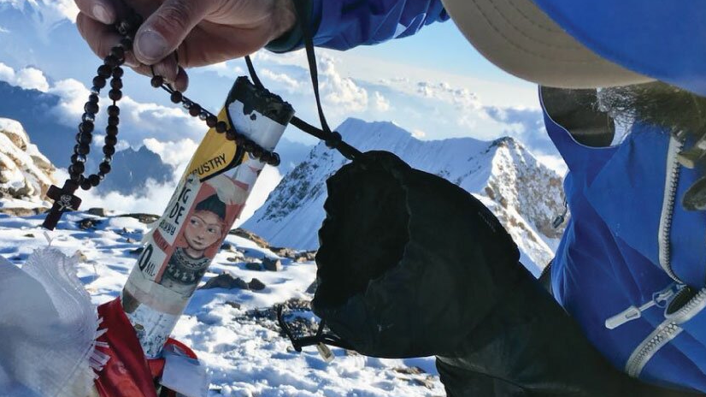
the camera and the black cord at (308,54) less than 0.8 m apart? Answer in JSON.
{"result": true}
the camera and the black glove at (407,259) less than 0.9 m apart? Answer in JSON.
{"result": true}
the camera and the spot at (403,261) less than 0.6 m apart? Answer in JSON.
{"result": true}
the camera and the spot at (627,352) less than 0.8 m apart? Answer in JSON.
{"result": true}
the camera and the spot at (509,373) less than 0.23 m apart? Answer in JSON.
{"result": false}
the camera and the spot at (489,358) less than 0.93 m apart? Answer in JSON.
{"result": true}
